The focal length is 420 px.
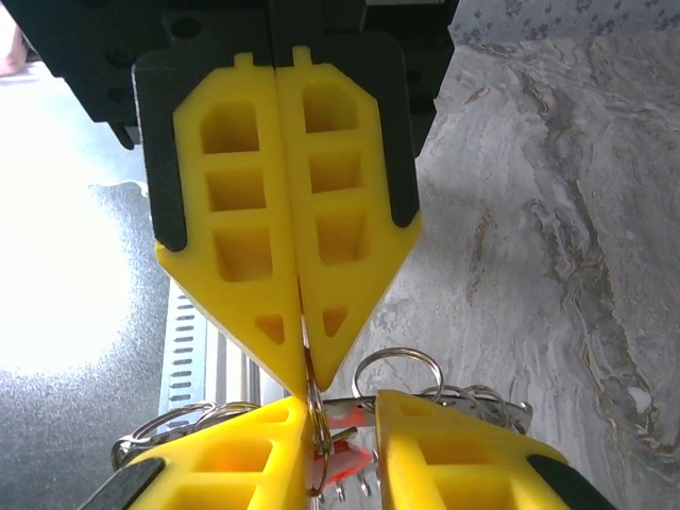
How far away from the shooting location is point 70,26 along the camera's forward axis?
0.284ft

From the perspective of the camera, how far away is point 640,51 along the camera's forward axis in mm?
616

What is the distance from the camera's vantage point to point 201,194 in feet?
0.250

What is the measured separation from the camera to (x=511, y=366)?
14.88 inches

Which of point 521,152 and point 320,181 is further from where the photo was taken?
point 521,152

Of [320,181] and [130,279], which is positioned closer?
[320,181]

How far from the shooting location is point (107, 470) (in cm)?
33.7

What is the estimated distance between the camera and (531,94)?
568 mm

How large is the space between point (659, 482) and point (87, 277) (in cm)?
55.0

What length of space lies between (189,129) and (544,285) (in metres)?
0.419

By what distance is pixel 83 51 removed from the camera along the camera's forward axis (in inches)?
3.64

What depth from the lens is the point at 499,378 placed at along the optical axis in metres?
0.372

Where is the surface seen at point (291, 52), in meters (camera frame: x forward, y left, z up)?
(0.080, 0.010, 0.039)

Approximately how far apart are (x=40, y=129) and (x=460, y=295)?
561 mm

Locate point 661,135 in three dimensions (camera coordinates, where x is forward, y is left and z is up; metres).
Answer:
(0.527, -0.410, 0.154)

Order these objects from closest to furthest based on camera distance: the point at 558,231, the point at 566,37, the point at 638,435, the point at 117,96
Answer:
1. the point at 117,96
2. the point at 638,435
3. the point at 558,231
4. the point at 566,37

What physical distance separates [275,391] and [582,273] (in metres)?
0.330

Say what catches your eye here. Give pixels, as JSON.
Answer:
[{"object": "red-headed key", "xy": [345, 464]}, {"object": "keyring", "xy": [312, 406]}, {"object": "silver keys", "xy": [483, 404]}]
